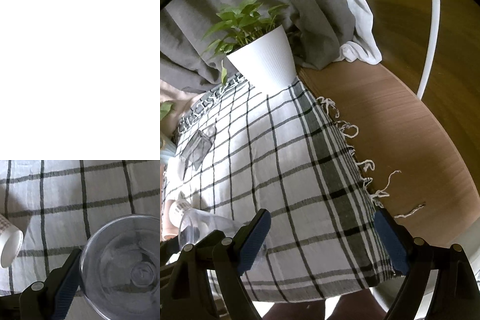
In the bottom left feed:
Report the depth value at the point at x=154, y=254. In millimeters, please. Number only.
91
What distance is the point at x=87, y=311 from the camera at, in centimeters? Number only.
20.3
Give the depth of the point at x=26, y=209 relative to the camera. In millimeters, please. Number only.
233
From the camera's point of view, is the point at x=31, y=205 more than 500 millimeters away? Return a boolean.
false
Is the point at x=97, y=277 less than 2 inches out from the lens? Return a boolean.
false
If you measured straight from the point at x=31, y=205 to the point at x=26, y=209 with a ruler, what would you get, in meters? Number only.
0.008
